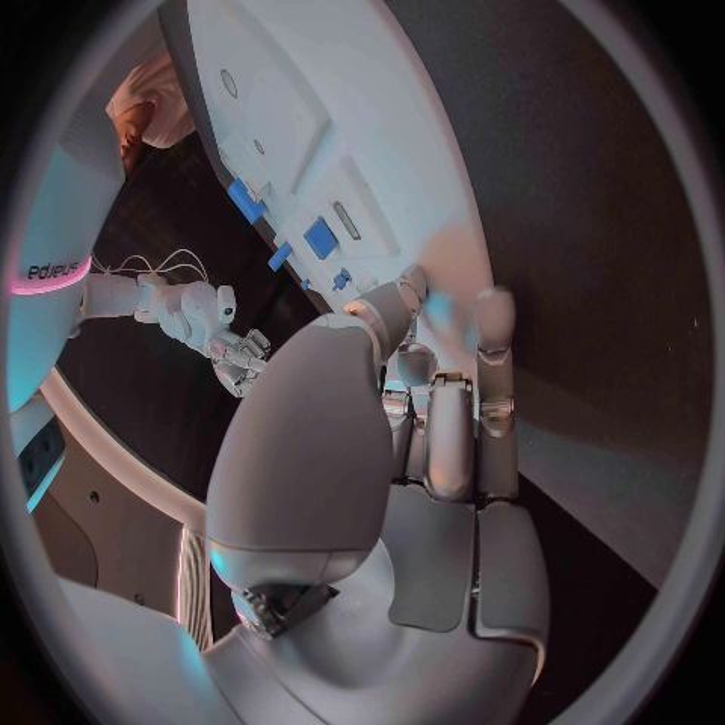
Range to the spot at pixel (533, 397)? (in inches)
The spot at pixel (533, 397) is at a depth of 4.1 inches.
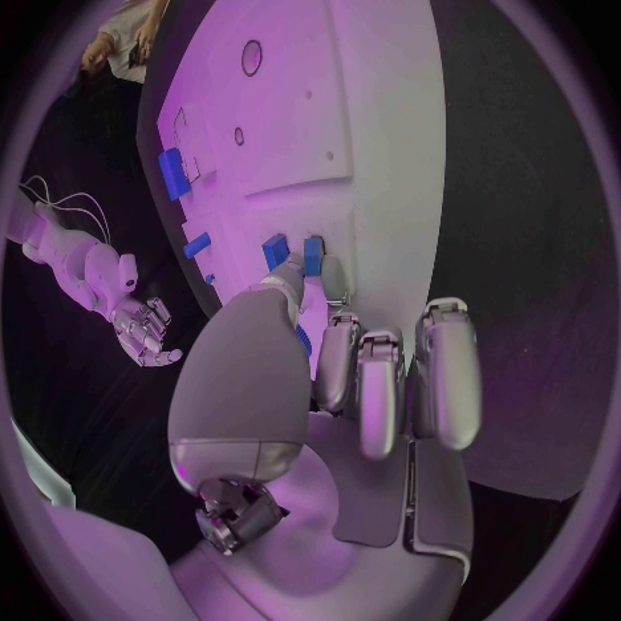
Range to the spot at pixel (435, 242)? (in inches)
The spot at pixel (435, 242) is at a depth of 3.3 inches.
